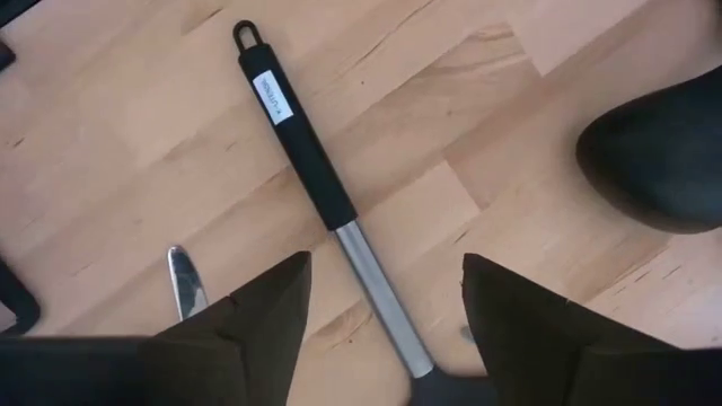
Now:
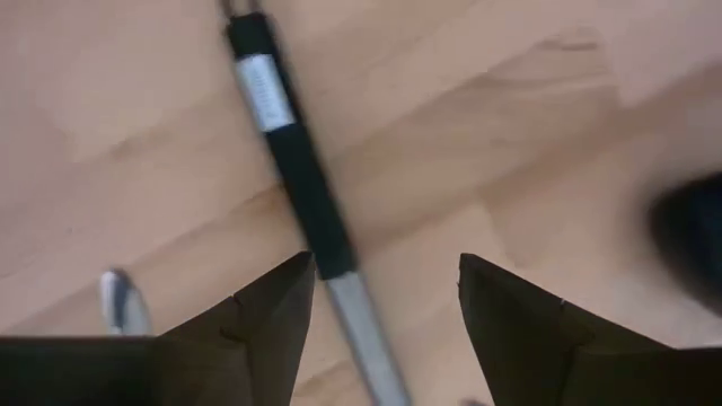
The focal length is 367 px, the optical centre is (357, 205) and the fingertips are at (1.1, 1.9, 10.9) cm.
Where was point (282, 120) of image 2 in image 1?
[288, 114]
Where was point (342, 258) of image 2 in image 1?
[343, 212]
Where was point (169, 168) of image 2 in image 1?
[207, 164]
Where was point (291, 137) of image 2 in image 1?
[296, 127]
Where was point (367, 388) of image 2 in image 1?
[380, 321]
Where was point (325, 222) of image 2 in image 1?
[327, 185]
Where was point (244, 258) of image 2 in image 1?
[269, 225]
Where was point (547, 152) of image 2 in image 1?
[490, 115]
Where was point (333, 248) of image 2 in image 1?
[336, 208]
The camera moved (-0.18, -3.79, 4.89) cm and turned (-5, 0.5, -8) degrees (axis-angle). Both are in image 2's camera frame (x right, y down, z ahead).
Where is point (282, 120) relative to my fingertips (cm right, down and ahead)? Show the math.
Same point in image 1: (288, 114)
Lens distortion: small
With the camera's turn undone = (288, 114) rotated by (5, -0.5, 8) degrees = (299, 70)
Parallax in y = 70 − 120 = -50 px
Pixels from centre = 70 − 205 = -135 px
Depth = (focal length × move down − pixels from centre × move ahead) / parallax = (367 × (-3.79) − (-135) × 4.89) / (-50) = (-1390.93 − (-660.15)) / (-50) = -730.78 / (-50) = 14.6 cm
Right of the camera = (x − centre x) × depth / focal length = (282 − 357) × 14.6 / 367 = -3.0 cm
Down from the camera = (y − centre y) × depth / focal length = (120 − 205) × 14.6 / 367 = -3.4 cm
Offset = (right, down, depth) − fingertips = (-3.0, -3.4, 14.6) − (1.1, 1.9, 10.9) = (-4.1, -5.3, 3.7) cm
If I closed now, would that point be between the fingertips? no
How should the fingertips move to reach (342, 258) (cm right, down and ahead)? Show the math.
Same point in image 1: (343, 212)
Lens distortion: small
With the camera's turn undone = (343, 212) rotated by (5, -0.5, 8) degrees = (341, 178)
Parallax in y = 178 − 258 = -80 px
Pixels from centre = 178 − 205 = -27 px
Depth = (focal length × move down − pixels from centre × move ahead) / parallax = (367 × (-3.79) − (-27) × 4.89) / (-80) = (-1390.93 − (-132.03)) / (-80) = -1258.9 / (-80) = 15.7 cm
Right of the camera = (x − centre x) × depth / focal length = (342 − 357) × 15.7 / 367 = -0.6 cm
Down from the camera = (y − centre y) × depth / focal length = (258 − 205) × 15.7 / 367 = 2.3 cm
Offset = (right, down, depth) − fingertips = (-0.6, 2.3, 15.7) − (1.1, 1.9, 10.9) = (-1.7, 0.4, 4.8) cm
If I closed now, would that point be between the fingertips? no
